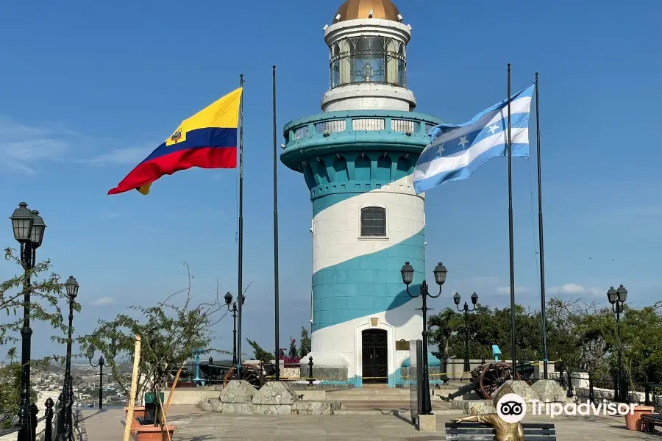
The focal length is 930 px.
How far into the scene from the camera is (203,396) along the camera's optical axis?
104 ft

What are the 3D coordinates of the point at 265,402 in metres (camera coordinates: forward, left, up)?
(27.39, 1.93, -5.38)

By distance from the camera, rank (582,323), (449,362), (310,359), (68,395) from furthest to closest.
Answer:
(582,323)
(449,362)
(310,359)
(68,395)

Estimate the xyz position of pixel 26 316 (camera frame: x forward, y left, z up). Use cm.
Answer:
(1540, 507, -160)

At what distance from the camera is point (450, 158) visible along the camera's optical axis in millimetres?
27734

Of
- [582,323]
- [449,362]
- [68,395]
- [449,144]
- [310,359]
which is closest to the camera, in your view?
[68,395]

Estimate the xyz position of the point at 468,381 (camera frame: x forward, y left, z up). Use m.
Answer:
(39.03, -5.78, -6.77)

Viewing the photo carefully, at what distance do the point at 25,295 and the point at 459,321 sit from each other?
42.0 m

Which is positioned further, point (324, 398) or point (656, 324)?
point (656, 324)

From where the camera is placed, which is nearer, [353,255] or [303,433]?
[303,433]

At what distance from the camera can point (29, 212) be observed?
16.0 metres

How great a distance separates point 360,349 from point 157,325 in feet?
63.8

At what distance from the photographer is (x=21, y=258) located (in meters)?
16.2

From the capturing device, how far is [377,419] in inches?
989

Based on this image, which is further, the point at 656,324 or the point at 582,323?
the point at 582,323

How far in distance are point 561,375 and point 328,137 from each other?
492 inches

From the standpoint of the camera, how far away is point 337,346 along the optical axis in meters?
35.8

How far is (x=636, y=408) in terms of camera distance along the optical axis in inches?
859

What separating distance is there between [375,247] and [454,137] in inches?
360

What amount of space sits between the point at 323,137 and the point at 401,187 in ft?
12.0

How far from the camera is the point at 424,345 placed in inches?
965

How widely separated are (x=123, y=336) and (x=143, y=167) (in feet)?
30.7

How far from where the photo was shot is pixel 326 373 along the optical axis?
117 feet
